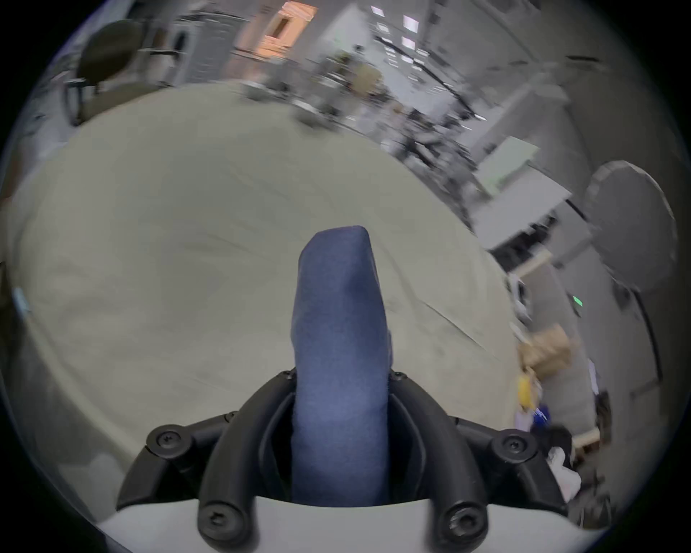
[INFO] range to point (472, 346): 41.6 cm
[INFO] point (435, 191) distance to camera: 283.6 cm
[INFO] point (201, 135) distance from point (435, 191): 325.5 cm
[INFO] distance camera to point (373, 407): 7.1 cm
